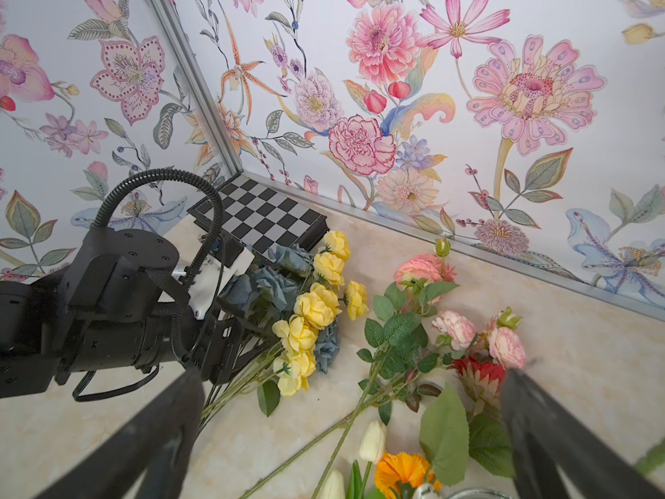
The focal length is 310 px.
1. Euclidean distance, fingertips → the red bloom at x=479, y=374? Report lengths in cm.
36.2
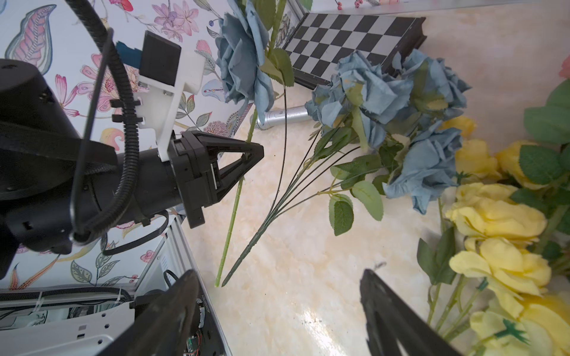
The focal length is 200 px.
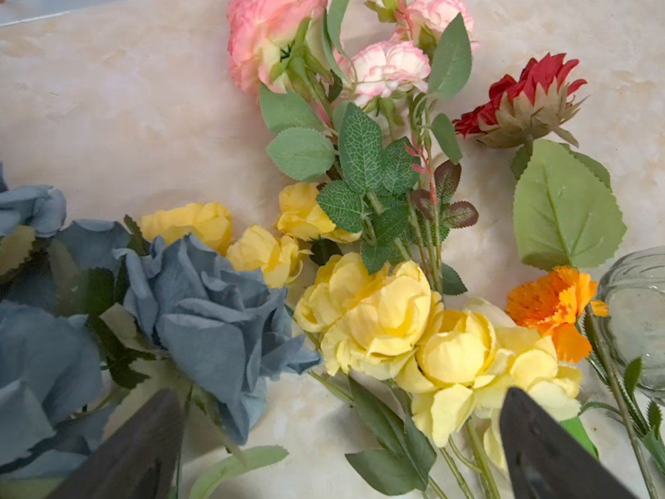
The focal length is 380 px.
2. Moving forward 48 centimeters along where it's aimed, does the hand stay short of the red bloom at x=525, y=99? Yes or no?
No
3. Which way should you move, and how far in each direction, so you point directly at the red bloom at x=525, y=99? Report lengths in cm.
12.5 to the right, 2.9 up
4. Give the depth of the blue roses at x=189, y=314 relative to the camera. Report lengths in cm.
13.7
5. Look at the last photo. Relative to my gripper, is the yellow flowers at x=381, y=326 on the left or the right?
right
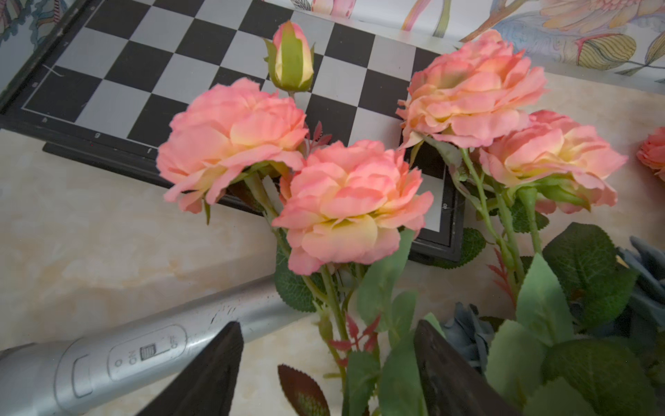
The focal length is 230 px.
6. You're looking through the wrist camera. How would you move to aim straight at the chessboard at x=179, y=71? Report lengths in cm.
10.9 to the left, 9.1 up
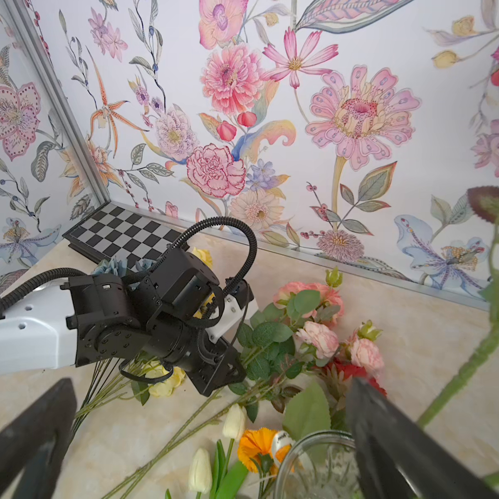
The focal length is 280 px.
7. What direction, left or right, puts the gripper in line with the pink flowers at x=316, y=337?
right
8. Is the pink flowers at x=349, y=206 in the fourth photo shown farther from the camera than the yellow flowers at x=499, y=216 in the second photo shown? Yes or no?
No
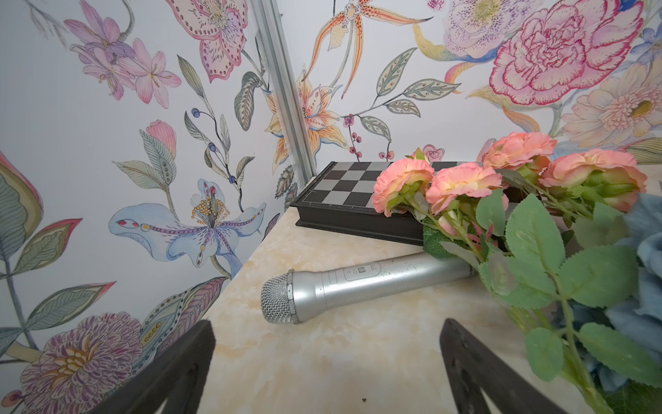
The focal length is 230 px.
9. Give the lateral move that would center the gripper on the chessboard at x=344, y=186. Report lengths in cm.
2.7 to the right
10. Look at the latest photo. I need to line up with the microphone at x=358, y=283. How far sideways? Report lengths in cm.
2.9 to the right
